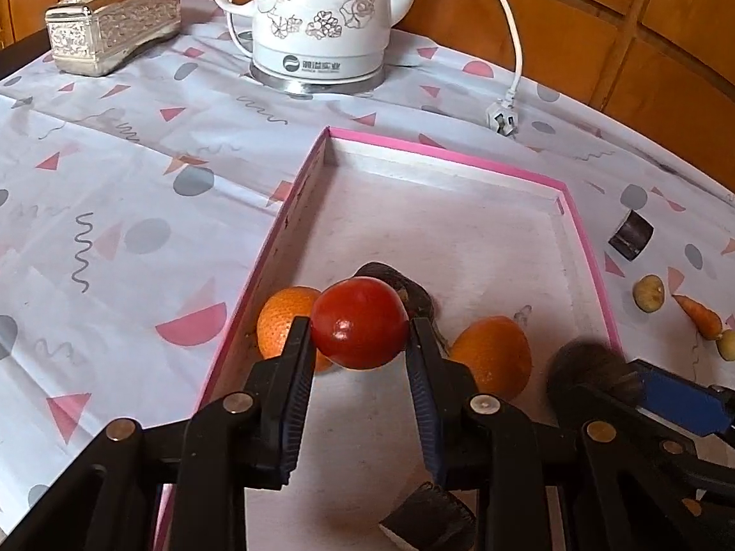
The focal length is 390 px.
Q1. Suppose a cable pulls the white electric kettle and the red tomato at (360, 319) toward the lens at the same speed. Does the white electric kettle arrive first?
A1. no

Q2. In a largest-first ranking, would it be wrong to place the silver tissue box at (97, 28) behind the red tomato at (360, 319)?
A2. yes

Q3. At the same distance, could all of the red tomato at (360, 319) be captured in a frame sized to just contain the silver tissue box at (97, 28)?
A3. yes

